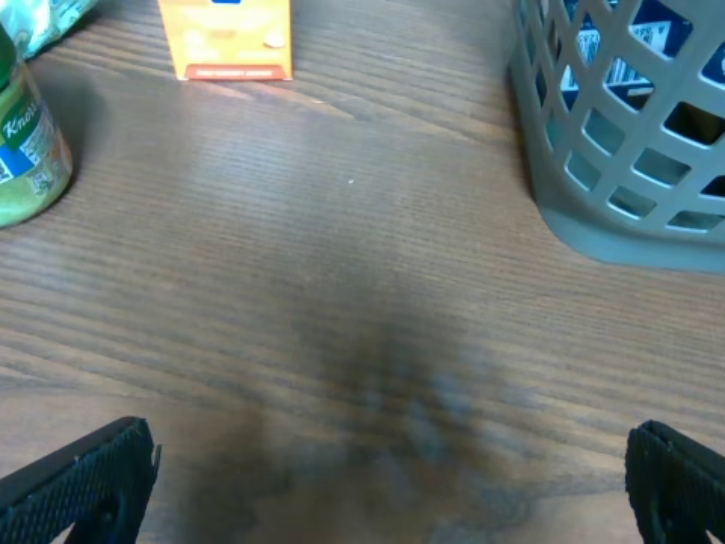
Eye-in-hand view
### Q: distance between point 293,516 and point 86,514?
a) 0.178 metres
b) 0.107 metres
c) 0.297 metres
b

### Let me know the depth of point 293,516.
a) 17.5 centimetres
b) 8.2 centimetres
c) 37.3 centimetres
a

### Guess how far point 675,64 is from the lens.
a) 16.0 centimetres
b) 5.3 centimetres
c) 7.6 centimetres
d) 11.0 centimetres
a

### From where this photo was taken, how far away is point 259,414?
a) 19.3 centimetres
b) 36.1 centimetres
a

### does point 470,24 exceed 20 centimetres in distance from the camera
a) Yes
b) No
a

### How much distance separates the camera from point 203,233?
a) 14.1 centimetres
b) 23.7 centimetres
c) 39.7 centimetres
b

